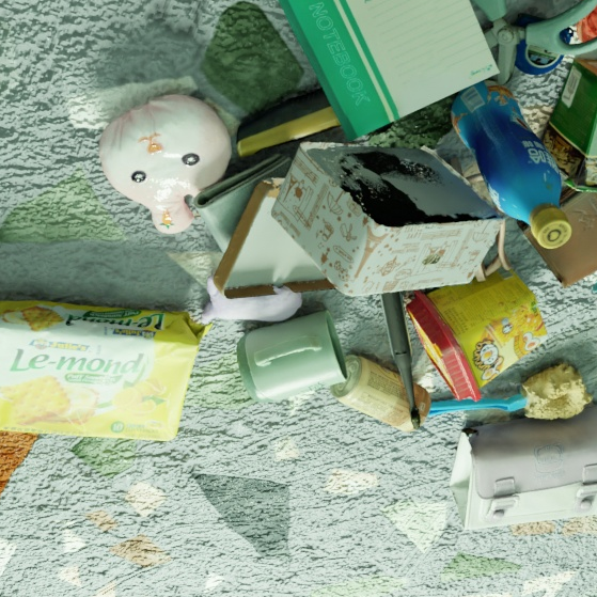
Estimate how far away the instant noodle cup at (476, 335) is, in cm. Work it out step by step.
Edges: (434, 289), (480, 397)
Real size ≈ 13.1 cm
Size in pixels = √((480 − 434)² + (397 − 289)²) = 117 px
Focal length ≈ 980 px
Distance from the camera = focal length × real size / size in pixels = 980 × 13.1 / 117 = 109.7 cm
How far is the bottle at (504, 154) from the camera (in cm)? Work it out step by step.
Edges: (473, 85), (558, 248)
Real size ≈ 16.6 cm
Size in pixels = √((558 − 473)² + (248 − 85)²) = 184 px
Distance from the camera = focal length × real size / size in pixels = 980 × 16.6 / 184 = 88.4 cm
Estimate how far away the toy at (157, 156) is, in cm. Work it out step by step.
Edges: (101, 133), (193, 222)
Real size ≈ 12.0 cm
Size in pixels = √((193 − 101)² + (222 − 133)²) = 128 px
Distance from the camera = focal length × real size / size in pixels = 980 × 12.0 / 128 = 91.9 cm
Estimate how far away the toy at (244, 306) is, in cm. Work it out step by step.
Edges: (206, 289), (301, 304)
Real size ≈ 10.3 cm
Size in pixels = √((301 − 206)² + (304 − 289)²) = 96 px
Distance from the camera = focal length × real size / size in pixels = 980 × 10.3 / 96 = 105.1 cm
